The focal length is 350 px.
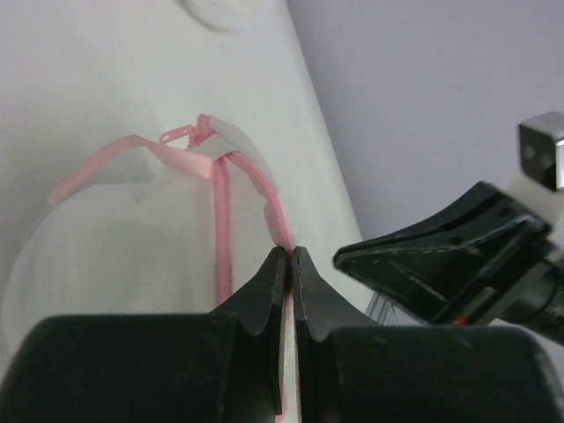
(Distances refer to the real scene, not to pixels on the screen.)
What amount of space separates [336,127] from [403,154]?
0.15m

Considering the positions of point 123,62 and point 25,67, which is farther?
point 123,62

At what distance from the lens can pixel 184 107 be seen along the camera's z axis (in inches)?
13.44

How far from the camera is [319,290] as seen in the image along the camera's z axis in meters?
0.10

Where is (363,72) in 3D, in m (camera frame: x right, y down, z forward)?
(0.152, -0.276, 0.679)

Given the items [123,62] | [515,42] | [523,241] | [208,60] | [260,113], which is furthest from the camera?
[515,42]

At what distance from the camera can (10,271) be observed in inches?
7.40

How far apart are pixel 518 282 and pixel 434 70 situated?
20.85 inches

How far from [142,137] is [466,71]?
0.58 m

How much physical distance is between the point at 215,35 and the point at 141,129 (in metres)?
0.20

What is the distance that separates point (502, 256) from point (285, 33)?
1.799ft

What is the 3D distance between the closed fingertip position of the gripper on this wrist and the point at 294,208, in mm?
341

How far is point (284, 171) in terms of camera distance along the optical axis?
1.602 feet

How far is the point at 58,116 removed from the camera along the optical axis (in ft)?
0.76

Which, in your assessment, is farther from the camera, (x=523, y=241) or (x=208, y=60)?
(x=208, y=60)

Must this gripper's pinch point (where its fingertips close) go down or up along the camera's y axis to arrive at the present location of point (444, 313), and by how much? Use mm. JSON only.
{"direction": "down", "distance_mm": 50}

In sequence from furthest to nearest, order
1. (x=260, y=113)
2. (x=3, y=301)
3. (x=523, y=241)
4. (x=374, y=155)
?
1. (x=374, y=155)
2. (x=260, y=113)
3. (x=523, y=241)
4. (x=3, y=301)

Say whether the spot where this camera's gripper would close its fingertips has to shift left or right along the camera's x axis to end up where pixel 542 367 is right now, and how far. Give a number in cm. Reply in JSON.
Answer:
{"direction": "right", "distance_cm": 2.3}

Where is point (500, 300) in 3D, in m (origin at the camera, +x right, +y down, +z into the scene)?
(0.136, 0.057, 0.218)

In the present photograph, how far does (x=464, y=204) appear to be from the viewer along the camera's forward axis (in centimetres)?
24.2

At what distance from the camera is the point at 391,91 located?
26.20 inches

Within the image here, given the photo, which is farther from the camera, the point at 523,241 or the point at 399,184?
the point at 399,184

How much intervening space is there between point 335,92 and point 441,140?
231 millimetres

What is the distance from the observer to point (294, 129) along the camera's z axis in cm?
55.0

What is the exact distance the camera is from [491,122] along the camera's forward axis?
609 mm

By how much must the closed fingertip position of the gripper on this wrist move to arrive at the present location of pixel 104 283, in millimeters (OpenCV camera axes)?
(-116, 26, 67)

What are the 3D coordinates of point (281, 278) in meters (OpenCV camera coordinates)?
(-0.002, 0.020, 0.106)
